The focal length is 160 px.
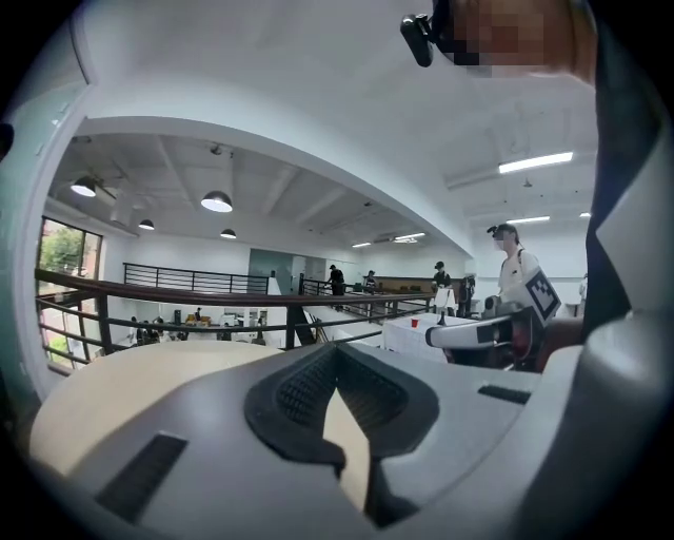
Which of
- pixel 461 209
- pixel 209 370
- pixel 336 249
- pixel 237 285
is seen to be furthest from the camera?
pixel 336 249

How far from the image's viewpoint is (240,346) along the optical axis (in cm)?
74.5

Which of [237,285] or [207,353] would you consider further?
[237,285]

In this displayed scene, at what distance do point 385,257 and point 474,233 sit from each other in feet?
12.277

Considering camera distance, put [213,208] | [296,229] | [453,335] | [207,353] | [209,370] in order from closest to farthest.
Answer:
[453,335], [209,370], [207,353], [213,208], [296,229]

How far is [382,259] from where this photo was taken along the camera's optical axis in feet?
23.252

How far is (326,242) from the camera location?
26.366ft

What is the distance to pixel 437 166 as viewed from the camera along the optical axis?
2.756m

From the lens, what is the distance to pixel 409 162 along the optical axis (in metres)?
2.252

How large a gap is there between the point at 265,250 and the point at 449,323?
23.431 ft

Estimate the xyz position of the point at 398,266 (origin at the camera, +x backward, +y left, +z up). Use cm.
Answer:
(-656.0, -269.6, 0.8)

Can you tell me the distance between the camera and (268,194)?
4.737m

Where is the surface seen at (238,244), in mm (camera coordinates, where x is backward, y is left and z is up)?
(-6149, 4167, 957)

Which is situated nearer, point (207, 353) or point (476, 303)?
point (207, 353)

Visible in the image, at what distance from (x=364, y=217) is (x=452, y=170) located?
11.263 feet

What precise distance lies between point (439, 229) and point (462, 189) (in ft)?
5.797

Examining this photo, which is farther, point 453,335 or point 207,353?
point 207,353

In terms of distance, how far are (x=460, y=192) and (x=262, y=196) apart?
593.4cm

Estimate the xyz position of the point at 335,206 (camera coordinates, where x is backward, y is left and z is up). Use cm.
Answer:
(-538.9, 1.8, 212.8)

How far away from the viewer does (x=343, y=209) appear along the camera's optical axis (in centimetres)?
554.4

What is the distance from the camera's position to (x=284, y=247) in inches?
278.35

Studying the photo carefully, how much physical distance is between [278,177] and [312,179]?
0.931 metres

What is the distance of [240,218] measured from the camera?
5.872 metres
